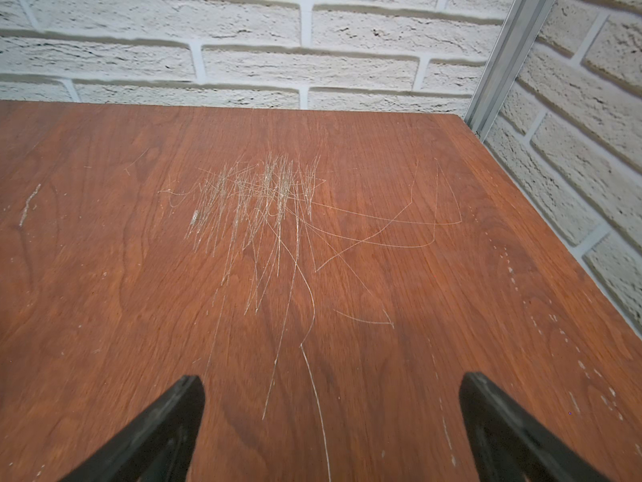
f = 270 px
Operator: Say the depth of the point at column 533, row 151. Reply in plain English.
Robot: The point at column 533, row 151 appears at a camera distance of 32.7 centimetres.
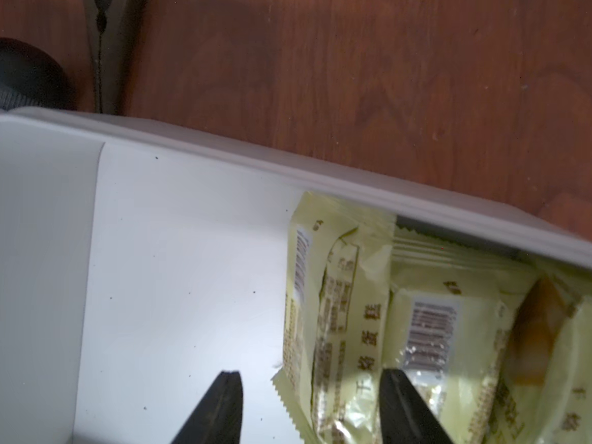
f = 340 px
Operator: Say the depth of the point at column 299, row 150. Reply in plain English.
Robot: The point at column 299, row 150 appears at a camera distance of 13.5 centimetres.
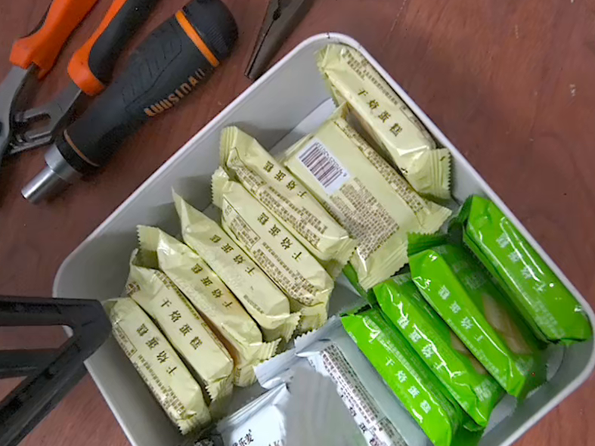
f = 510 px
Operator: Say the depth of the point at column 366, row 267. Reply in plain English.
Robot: The point at column 366, row 267 appears at a camera distance of 23.2 centimetres.
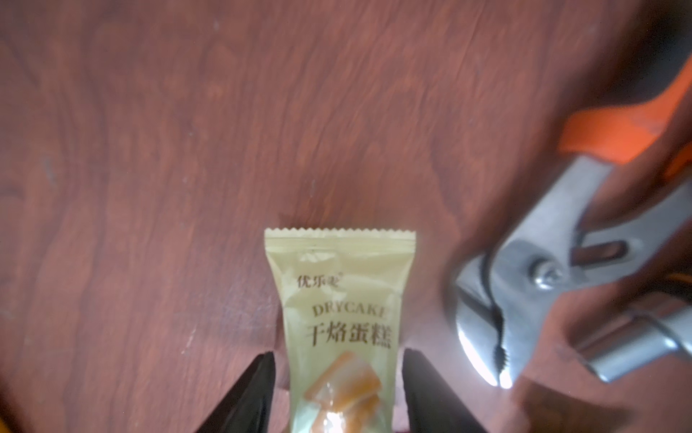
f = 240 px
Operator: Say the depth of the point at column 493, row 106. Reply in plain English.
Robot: The point at column 493, row 106 appears at a camera distance of 8.7 centimetres.
